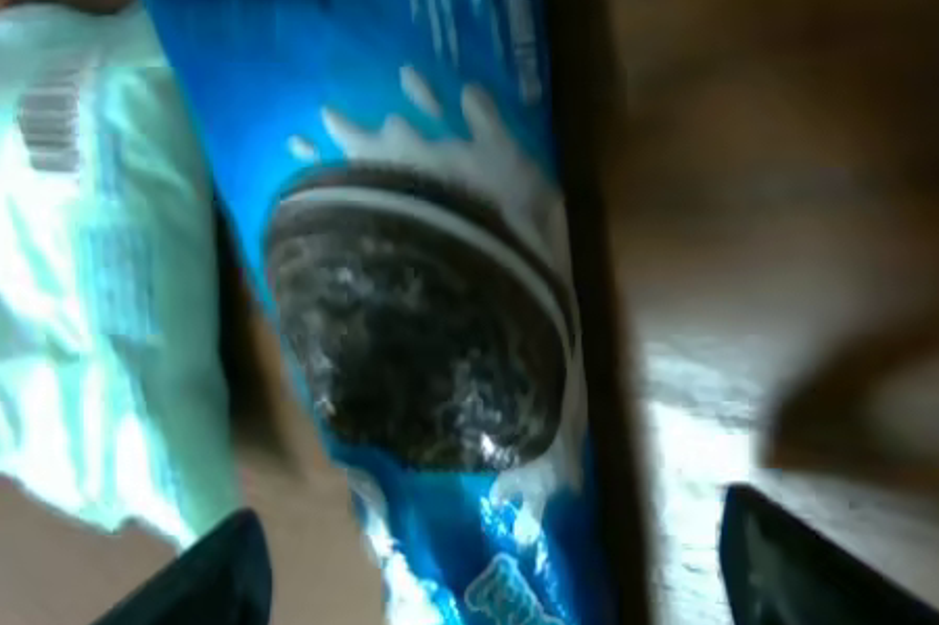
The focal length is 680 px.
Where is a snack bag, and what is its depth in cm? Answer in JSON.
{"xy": [55, 166], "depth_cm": 13.0}
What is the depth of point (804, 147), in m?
0.083
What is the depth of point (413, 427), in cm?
9.1
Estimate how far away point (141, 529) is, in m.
0.218
